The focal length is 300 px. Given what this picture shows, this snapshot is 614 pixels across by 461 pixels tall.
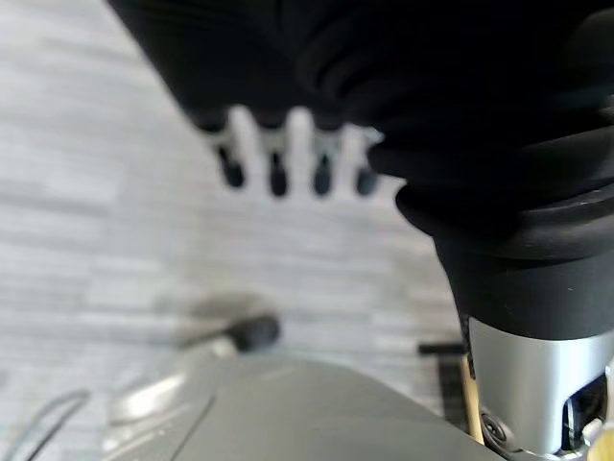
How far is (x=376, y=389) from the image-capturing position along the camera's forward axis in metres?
0.181

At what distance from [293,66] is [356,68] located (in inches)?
0.91

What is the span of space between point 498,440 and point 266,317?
1.592 feet

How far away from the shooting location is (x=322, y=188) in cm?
17.7

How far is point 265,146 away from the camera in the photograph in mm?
143

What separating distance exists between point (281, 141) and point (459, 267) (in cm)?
9.3

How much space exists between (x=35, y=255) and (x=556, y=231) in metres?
0.686

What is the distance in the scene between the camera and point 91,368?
477mm

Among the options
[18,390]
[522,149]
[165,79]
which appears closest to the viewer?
[522,149]

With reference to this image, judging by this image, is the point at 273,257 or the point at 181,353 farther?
the point at 273,257

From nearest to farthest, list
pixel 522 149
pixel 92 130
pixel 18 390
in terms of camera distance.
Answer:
pixel 522 149 < pixel 18 390 < pixel 92 130

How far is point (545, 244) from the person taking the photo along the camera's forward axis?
71 mm

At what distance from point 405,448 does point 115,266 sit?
56.2 cm

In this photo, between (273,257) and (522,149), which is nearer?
(522,149)

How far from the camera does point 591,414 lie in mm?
98

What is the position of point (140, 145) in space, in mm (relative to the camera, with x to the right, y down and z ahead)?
(-353, -208, 618)

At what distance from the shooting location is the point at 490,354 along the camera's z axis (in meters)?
0.103

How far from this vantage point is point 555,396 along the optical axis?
3.79 inches

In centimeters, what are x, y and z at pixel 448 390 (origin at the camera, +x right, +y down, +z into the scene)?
(27.5, 29.2, 61.9)

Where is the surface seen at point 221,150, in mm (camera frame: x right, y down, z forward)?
(-43, -45, 140)

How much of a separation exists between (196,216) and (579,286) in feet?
1.990

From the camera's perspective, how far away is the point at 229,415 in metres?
0.168

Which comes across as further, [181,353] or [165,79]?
[181,353]
